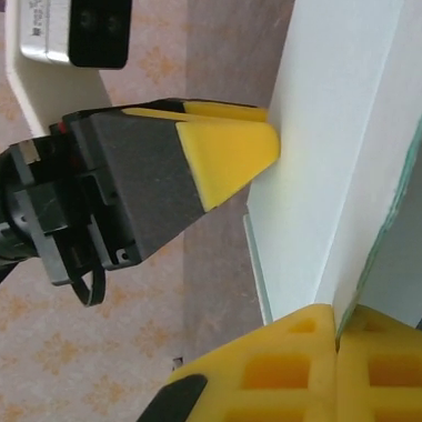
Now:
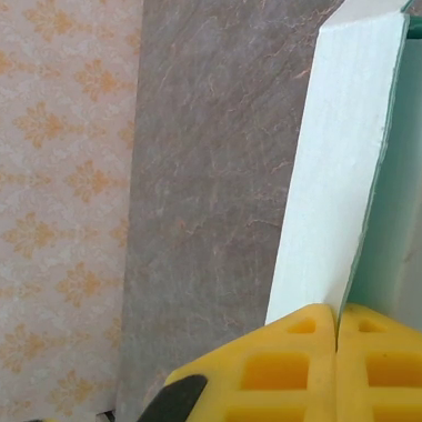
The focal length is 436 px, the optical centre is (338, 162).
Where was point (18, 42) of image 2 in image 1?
hidden
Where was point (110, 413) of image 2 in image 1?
[181, 359]
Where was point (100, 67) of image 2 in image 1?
[159, 53]
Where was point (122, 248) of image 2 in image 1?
hidden
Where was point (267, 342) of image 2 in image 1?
on the gripper
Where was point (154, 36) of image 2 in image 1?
[194, 17]
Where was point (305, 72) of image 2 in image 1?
[279, 20]
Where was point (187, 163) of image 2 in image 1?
hidden
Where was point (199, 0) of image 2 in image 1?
out of view
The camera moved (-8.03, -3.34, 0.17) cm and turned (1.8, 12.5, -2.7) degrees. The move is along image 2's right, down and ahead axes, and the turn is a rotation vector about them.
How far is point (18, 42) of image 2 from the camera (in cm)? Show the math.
Same point in image 1: hidden, so can't triangulate
Depth ≈ 54.6 cm
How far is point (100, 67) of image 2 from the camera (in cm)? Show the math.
Same point in image 1: (159, 53)
Lens distortion: small
With the camera's turn undone = (159, 53) rotated by (-1.8, -12.5, 2.7) degrees = (43, 43)
Shift in x = 43 - 100 = -57 px
Pixels from centre = 43 - 338 = -295 px
Depth = (focal length · move right - pixels from centre · move ahead) / shift = (436 · (-8.03) - (-295) · 0.17) / (-57) = (-3501.08 - (-50.15)) / (-57) = -3450.93 / (-57) = 60.5 cm
